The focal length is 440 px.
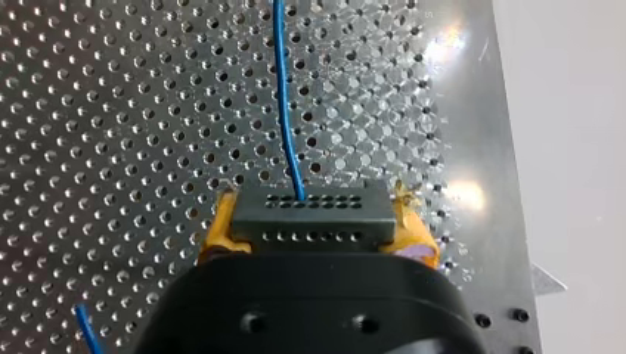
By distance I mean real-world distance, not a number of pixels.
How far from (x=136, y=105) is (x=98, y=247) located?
0.387 ft

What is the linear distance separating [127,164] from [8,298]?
146mm

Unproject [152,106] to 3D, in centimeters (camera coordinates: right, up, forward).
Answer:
(-13.0, 6.6, 35.9)

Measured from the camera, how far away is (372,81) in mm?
351

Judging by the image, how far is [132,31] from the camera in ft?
1.18

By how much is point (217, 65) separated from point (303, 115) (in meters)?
0.08

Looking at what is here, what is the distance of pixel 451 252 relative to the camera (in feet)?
1.18

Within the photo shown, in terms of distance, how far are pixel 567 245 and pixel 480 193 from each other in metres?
0.09

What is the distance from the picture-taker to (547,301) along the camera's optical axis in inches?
14.42

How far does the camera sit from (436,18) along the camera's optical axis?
0.35 meters

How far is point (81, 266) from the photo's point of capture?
0.36m

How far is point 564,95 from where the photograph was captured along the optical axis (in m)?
0.36

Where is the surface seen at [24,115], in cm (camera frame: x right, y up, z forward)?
(-23.5, 6.0, 36.1)

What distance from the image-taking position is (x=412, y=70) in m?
0.35

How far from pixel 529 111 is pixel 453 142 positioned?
68mm

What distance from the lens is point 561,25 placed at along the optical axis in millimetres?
360

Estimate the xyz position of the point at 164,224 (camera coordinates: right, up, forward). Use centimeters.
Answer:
(-12.1, -2.9, 36.0)

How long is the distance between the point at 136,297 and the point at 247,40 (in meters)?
0.22
